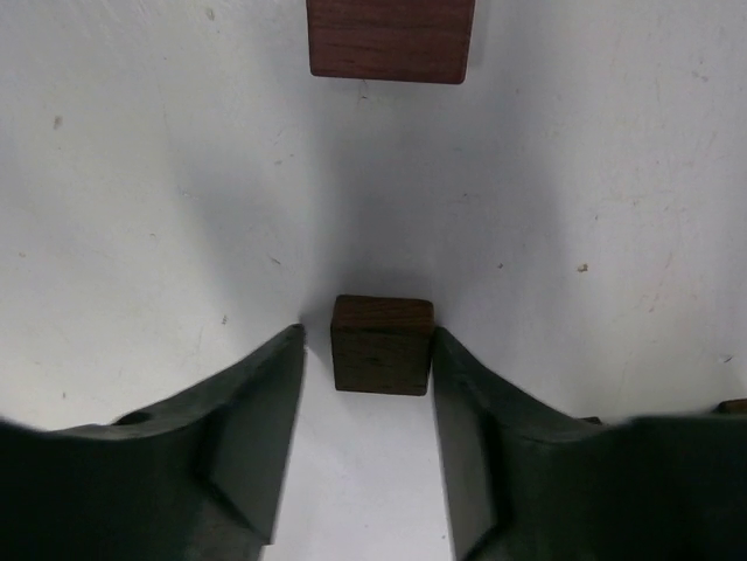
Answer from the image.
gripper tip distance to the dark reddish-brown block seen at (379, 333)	1.6 centimeters
